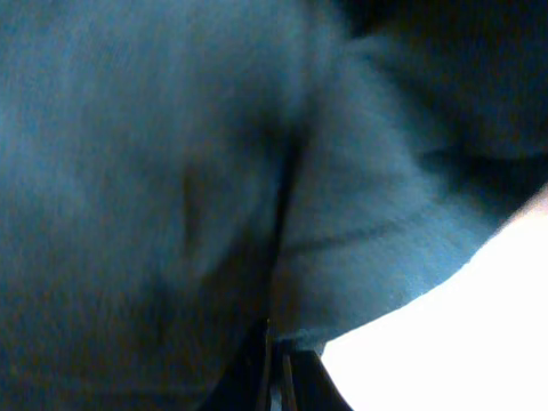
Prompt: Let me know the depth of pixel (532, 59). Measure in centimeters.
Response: 12.4

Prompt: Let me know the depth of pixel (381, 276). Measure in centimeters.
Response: 11.6

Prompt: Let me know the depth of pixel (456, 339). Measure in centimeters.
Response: 12.1

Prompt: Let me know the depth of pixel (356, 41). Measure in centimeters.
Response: 11.8

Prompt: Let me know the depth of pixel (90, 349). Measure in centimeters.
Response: 10.7

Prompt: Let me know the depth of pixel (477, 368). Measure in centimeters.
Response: 12.3

